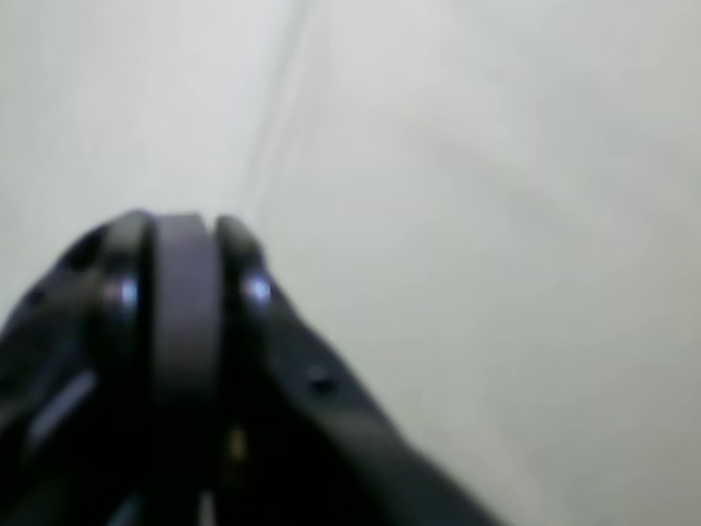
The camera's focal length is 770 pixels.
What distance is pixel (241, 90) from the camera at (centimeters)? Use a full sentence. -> Measured from the camera, pixel (241, 90) is 27.9 cm away.
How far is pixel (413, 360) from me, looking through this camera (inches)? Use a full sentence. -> The z-distance from the camera to pixel (413, 360) is 10.1 in.
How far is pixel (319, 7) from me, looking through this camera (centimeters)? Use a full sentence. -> The distance from the camera to pixel (319, 7) is 31.2 cm.
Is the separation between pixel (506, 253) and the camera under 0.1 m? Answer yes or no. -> no
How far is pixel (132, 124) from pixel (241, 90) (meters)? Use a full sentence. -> The direct distance between pixel (132, 124) and pixel (241, 90) works out to 0.043 m.
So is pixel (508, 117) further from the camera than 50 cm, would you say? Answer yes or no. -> no
